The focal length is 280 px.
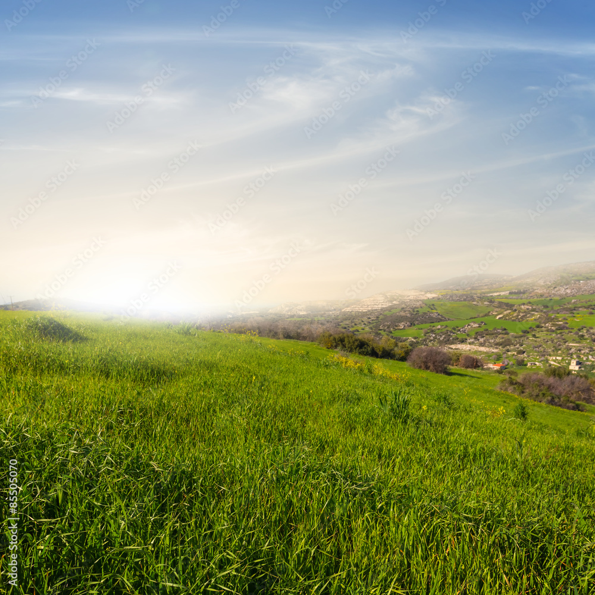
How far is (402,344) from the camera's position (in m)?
69.2

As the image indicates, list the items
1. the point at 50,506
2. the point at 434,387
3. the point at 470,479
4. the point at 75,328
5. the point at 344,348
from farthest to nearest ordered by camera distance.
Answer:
the point at 344,348
the point at 434,387
the point at 75,328
the point at 470,479
the point at 50,506

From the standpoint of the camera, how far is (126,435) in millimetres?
3201

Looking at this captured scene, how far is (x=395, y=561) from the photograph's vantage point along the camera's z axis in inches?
71.5

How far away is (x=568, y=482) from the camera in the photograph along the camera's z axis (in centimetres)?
391

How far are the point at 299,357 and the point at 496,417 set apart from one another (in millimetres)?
9961

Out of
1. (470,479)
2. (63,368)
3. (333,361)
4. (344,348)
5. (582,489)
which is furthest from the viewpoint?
(344,348)

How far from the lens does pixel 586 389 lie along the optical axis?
5503 centimetres

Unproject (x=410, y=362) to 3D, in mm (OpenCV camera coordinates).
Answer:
(22996, 13218, 56750)

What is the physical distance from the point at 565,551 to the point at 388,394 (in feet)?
16.1

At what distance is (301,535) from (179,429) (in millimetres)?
2203

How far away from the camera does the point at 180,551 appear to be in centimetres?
165

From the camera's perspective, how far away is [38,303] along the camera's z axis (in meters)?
30.6

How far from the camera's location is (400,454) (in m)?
3.63

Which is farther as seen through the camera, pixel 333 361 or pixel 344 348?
pixel 344 348

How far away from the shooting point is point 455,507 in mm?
2432

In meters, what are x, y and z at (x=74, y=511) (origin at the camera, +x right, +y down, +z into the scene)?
(-1.49, 1.43, 1.86)

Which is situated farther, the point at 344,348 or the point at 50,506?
the point at 344,348

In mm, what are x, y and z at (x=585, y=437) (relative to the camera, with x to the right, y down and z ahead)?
(14211, 6907, 13789)

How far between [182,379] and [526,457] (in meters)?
6.21

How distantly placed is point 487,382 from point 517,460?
54.9 m

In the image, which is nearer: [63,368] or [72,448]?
[72,448]

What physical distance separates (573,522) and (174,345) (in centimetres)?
1047
